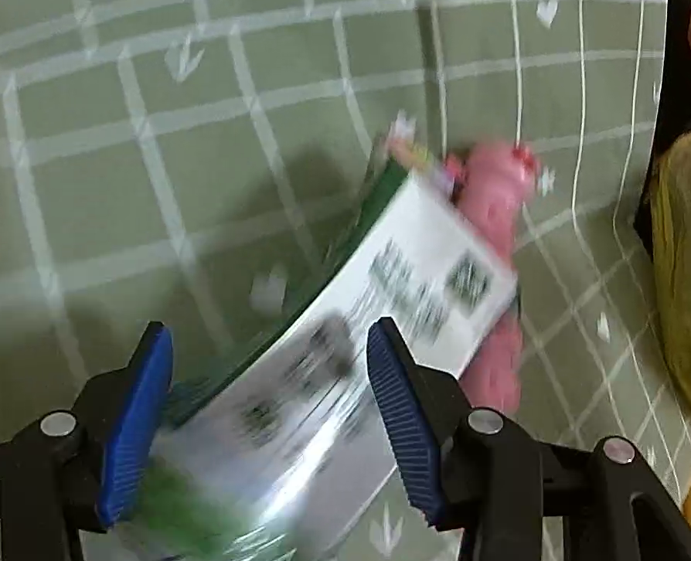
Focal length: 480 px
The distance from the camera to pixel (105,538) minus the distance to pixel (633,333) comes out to -6.8 inches.
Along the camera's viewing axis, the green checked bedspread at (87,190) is 5.5 inches out.
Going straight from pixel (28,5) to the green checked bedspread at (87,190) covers 3.2 inches.
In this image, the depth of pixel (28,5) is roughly 5.1 inches.
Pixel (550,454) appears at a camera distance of 3.2 inches.
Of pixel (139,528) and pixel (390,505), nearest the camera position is pixel (139,528).
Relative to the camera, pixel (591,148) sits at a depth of 10.1 inches.
